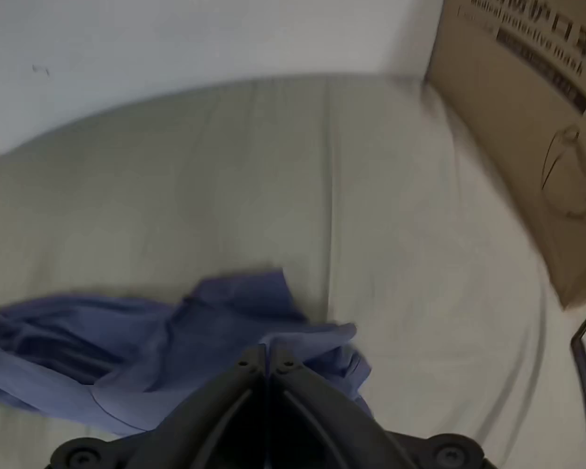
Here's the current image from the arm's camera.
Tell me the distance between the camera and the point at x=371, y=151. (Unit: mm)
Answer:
377 millimeters
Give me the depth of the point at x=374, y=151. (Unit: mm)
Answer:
378 millimeters
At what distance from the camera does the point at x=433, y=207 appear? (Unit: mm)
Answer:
326 millimeters
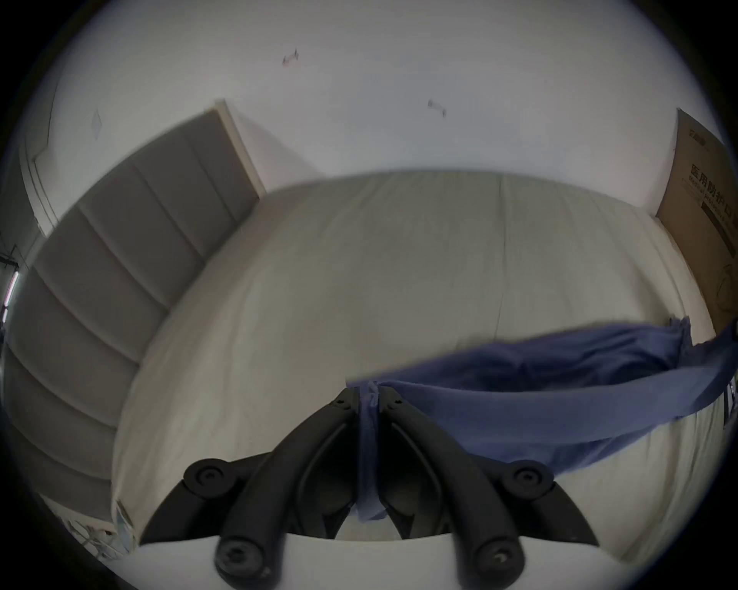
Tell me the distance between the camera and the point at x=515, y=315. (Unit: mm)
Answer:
207 millimeters
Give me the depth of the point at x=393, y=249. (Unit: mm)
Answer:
309 millimeters
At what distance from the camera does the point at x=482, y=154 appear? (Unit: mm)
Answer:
437 millimeters
